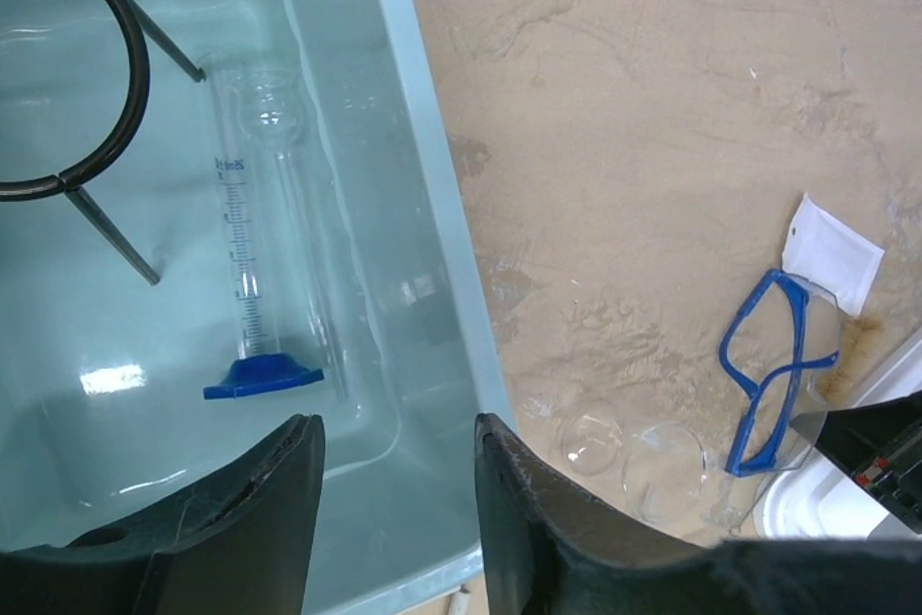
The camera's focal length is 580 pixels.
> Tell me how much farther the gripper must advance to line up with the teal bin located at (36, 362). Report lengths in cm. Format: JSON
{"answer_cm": 9.4}
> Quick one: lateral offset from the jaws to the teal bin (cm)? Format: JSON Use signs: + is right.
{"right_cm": -18.3}
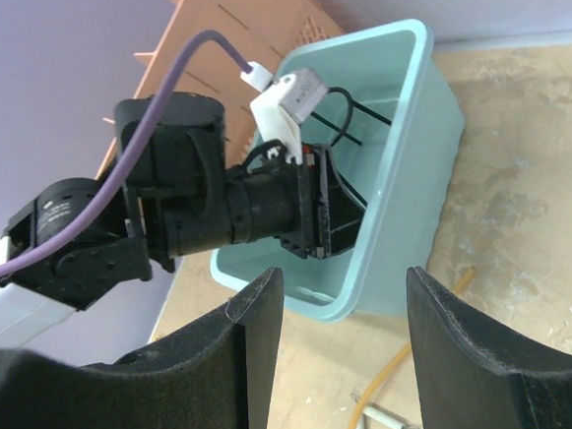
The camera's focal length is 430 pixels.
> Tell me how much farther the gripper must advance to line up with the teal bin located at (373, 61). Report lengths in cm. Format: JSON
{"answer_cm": 35.3}
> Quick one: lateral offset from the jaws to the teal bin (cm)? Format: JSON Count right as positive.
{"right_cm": 2.9}
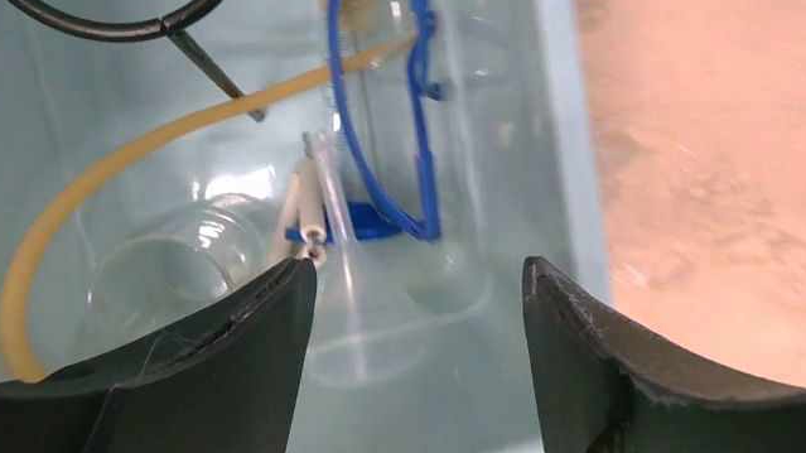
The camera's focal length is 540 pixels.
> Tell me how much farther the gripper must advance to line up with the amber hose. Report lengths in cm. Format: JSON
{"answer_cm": 5.9}
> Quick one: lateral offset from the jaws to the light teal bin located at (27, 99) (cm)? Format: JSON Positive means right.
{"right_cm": -16.6}
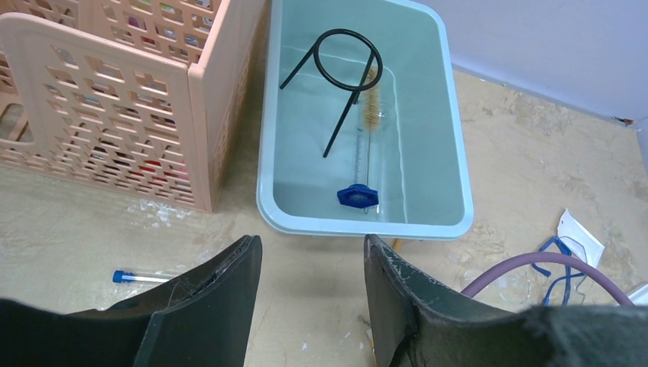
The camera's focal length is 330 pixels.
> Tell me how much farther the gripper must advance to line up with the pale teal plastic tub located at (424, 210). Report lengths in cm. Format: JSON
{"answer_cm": 16.2}
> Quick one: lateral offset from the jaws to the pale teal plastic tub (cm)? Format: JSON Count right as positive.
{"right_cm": 12.2}
